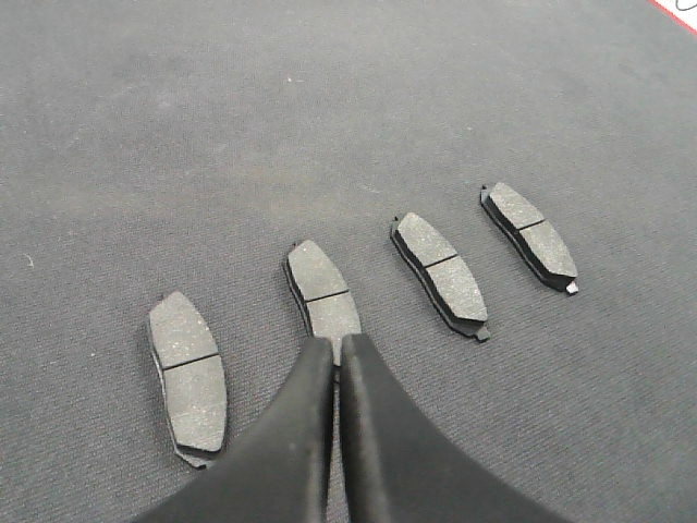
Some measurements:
Question: Checking: how far is point (330, 163) from my camera right now in cm? Roughly is fine. Number only.
Answer: 45

Question: Checking: how far is point (134, 321) from my camera right now in cm? Roughly is fine. Number only.
Answer: 33

Question: Checking: how far is point (525, 506) from my camera right now in cm? Roughly is fine. Number only.
Answer: 6

Question: Checking: how far is point (371, 455) from my camera right now in cm? Roughly is fine. Number only.
Answer: 7

Question: Checking: how far is point (314, 58) from my camera right now in cm? Roughly is fine. Number only.
Answer: 55

Question: Checking: how far is point (316, 455) from my camera right now in cm? Roughly is fine. Number only.
Answer: 8

Question: If I'm looking through this camera, how far away is point (672, 399) in cm? Roughly is fine. Number only.
Answer: 37

Question: What's the distance between point (314, 58) and point (672, 399) in cm? Roughly is fine. Number only.
Answer: 42

